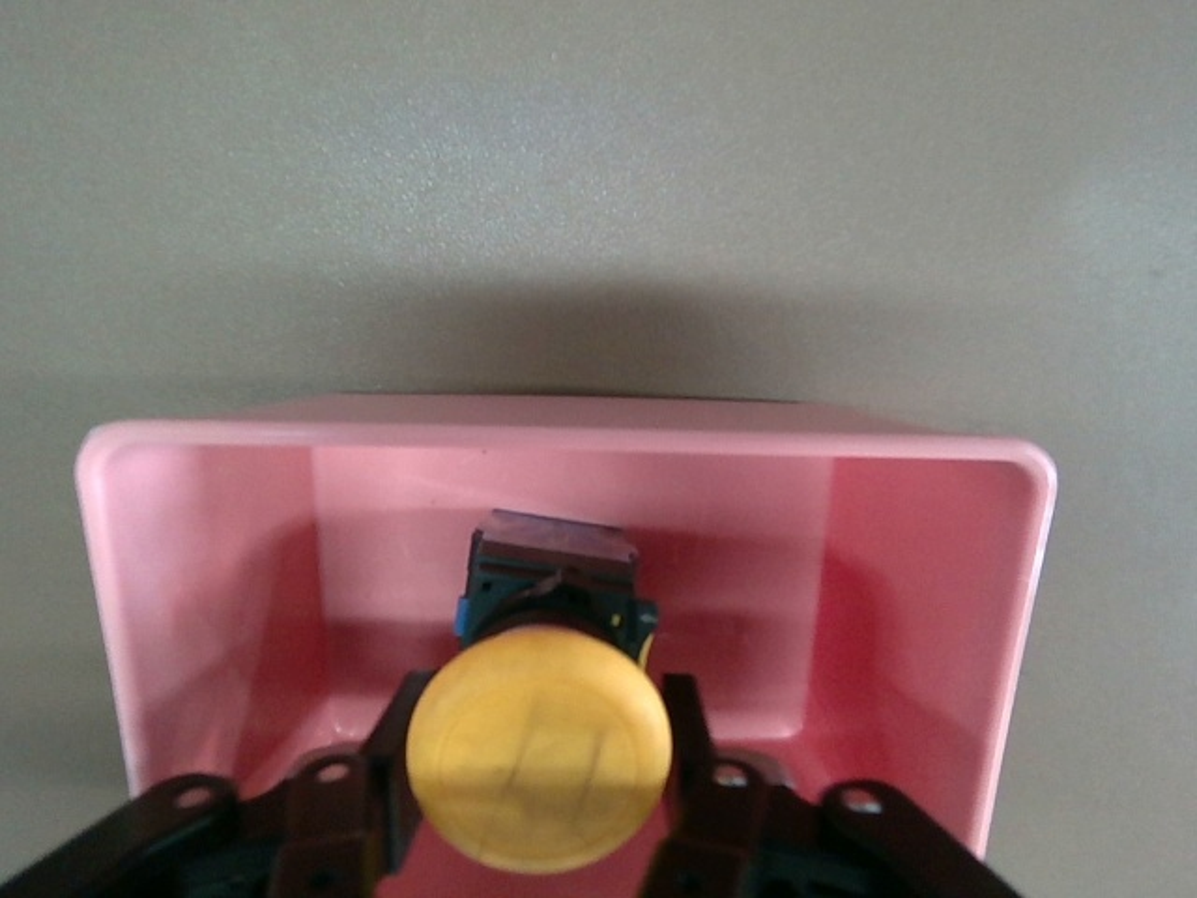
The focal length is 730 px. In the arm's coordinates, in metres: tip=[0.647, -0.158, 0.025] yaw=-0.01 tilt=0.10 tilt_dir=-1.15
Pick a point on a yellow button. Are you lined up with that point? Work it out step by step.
Yellow button: at (537, 749)
Going straight down, the gripper lands at: (555, 715)
Offset right in the picture ≈ -0.002 m
Offset up in the picture ≈ 0.025 m, ignoring height (the point only appears below the landing spot because of the viewpoint)
Picture right, in the arm's axes = (cos(yaw), sin(yaw)) = (cos(-0.01), sin(-0.01)) = (1.000, -0.010)
Picture up, in the arm's axes = (-sin(yaw), cos(yaw)) = (0.010, 1.000)
Move = offset right · picture right + offset up · picture up = -0.002 · (1.000, -0.010) + 0.025 · (0.010, 1.000) = (-0.002, 0.025) m
New position = tip + move = (0.647, -0.158) + (-0.002, 0.025) = (0.645, -0.133) m
Length of the move = √((-0.002)² + 0.025²) = 0.025 m
Lined up (within 0.02 m)? 0.025 ≥ 0.02, so no
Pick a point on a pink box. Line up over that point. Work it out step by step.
Pink box: at (206, 560)
Going straight down, the gripper lands at: (555, 715)
Offset right in the picture ≈ -0.060 m
Offset up in the picture ≈ 0.047 m
Picture right, in the arm's axes = (cos(yaw), sin(yaw)) = (cos(-0.01), sin(-0.01)) = (1.000, -0.010)
Picture up, in the arm's axes = (-sin(yaw), cos(yaw)) = (0.010, 1.000)
Move = offset right · picture right + offset up · picture up = -0.060 · (1.000, -0.010) + 0.047 · (0.010, 1.000) = (-0.060, 0.048) m
New position = tip + move = (0.647, -0.158) + (-0.060, 0.048) = (0.587, -0.110) m
Length of the move = √((-0.060)² + 0.048²) = 0.077 m
Lined up already (within 0.02 m)? 0.077 ≥ 0.02, so no
